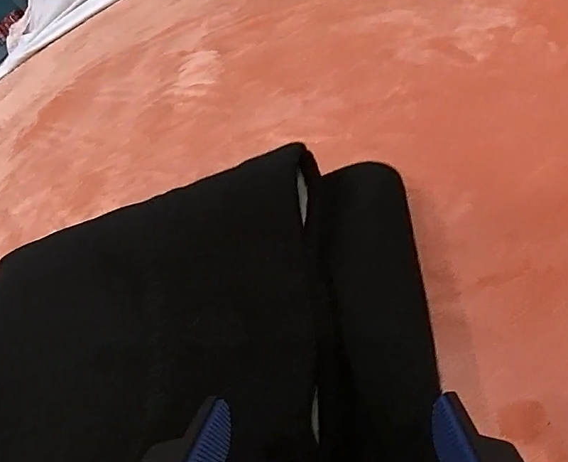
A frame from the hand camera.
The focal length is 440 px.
more distant of the spot at <80, 386> / the spot at <254, 75> = The spot at <254, 75>
nearest pick (the spot at <522, 87>, the spot at <512, 383>) = The spot at <512, 383>
estimated depth of the spot at <128, 106> = 457mm
which farther the spot at <331, 177> or the spot at <525, 229> = The spot at <331, 177>
real distance the spot at <331, 177> to the spot at <80, 386> = 176mm
